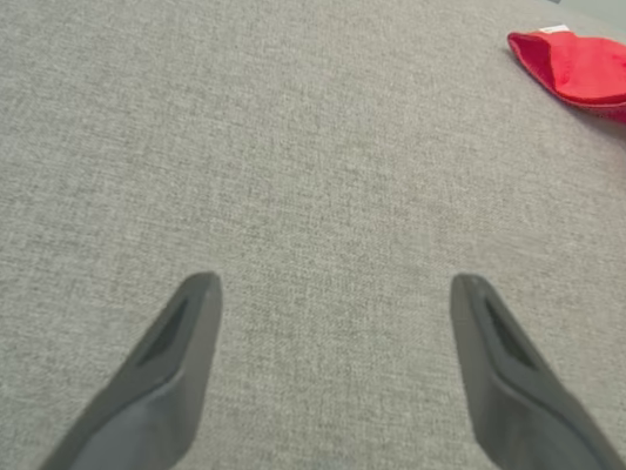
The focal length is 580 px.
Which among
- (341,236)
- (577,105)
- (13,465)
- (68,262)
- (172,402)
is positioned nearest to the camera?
(172,402)

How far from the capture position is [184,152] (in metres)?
0.186

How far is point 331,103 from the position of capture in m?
0.224

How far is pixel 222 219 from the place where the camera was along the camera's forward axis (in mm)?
173

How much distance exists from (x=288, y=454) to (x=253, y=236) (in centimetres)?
6.5

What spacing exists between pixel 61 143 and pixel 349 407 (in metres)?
0.114

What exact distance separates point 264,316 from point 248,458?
39mm

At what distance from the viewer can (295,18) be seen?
0.854 feet

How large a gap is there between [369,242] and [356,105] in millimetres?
70

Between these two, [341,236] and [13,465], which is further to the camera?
[341,236]

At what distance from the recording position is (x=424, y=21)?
0.300 m

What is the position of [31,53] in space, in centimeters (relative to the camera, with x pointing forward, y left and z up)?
(19.4, 9.5, 6.1)

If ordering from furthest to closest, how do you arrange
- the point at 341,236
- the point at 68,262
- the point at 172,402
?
the point at 341,236 → the point at 68,262 → the point at 172,402

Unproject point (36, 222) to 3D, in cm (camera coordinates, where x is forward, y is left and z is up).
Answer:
(15.5, 7.4, 0.3)

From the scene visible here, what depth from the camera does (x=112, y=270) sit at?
15.3 cm

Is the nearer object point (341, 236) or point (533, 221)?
point (341, 236)

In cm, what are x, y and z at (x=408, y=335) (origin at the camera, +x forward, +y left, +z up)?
(16.8, -2.8, -3.0)

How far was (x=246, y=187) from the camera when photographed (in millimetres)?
184

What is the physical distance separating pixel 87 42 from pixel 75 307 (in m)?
0.108

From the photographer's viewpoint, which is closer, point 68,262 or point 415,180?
point 68,262

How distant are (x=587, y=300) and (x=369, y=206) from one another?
0.084 m

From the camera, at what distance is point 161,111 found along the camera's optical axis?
0.195 m

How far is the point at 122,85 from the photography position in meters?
0.197
